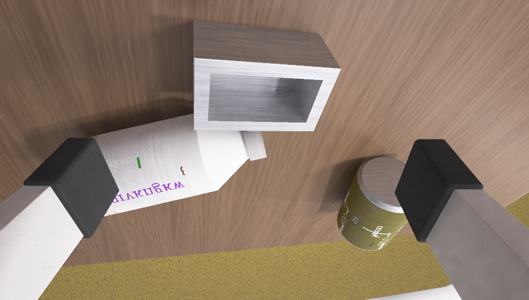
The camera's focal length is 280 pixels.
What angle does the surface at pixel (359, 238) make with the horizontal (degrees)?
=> 44°
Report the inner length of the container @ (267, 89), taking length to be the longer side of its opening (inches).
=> 3 inches
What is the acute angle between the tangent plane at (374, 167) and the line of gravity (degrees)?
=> 0°
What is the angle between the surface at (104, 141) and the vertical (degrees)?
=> 7°
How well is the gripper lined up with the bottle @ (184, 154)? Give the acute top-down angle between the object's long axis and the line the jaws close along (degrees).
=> 7°
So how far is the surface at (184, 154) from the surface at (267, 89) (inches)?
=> 3 inches
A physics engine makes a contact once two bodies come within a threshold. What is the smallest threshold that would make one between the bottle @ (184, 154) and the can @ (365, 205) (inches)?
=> 5 inches
